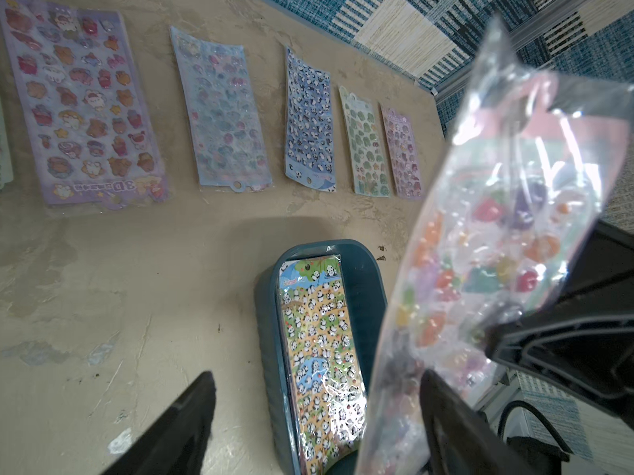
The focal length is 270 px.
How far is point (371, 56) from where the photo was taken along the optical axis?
23.74 inches

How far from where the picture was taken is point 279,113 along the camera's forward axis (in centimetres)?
39.7

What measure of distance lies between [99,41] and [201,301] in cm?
27.6

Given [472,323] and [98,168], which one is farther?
[98,168]

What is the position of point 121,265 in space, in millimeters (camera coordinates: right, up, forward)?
(-180, -24, 248)

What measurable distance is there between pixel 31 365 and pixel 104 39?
0.295m

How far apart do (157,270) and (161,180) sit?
8.9cm

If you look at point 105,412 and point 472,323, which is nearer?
point 472,323

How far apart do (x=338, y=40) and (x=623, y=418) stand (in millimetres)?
624

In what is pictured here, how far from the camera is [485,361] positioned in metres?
0.114

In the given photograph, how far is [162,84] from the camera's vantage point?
0.305 meters

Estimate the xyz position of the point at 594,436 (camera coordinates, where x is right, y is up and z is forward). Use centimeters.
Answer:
(56.9, -38.0, 54.9)

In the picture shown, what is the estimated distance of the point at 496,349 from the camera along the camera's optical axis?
0.107 m

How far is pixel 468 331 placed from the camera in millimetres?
107

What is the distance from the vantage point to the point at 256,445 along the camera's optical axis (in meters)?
0.283

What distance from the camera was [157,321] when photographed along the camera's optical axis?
255 millimetres

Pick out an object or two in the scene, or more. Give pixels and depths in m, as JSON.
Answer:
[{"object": "panda sheet", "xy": [318, 328], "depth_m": 0.334}, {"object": "teal box", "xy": [268, 295], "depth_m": 0.277}]
